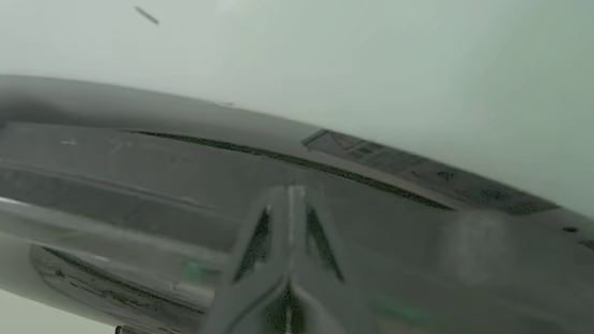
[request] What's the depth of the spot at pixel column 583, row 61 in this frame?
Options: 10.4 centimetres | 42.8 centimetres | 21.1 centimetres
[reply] 10.4 centimetres
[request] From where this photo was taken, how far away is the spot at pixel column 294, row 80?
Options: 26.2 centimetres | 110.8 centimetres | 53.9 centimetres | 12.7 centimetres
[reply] 12.7 centimetres
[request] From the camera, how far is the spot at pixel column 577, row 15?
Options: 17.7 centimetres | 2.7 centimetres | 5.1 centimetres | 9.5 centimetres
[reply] 9.5 centimetres
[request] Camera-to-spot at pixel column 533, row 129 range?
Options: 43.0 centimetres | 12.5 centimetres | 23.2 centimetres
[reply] 12.5 centimetres
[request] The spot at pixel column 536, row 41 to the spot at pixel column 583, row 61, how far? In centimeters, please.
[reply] 1.1 centimetres.
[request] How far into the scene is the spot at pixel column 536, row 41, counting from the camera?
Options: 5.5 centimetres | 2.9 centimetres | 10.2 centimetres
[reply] 10.2 centimetres
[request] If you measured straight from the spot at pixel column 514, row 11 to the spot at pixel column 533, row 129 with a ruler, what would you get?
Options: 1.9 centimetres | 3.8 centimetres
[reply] 3.8 centimetres
